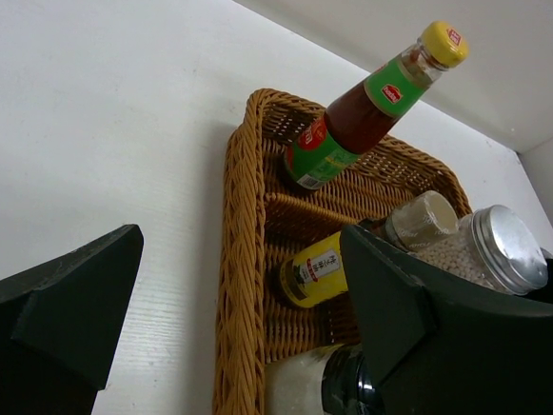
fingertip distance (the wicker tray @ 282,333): 7 in
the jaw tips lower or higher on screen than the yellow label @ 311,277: Higher
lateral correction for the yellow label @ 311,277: Right: 2 in
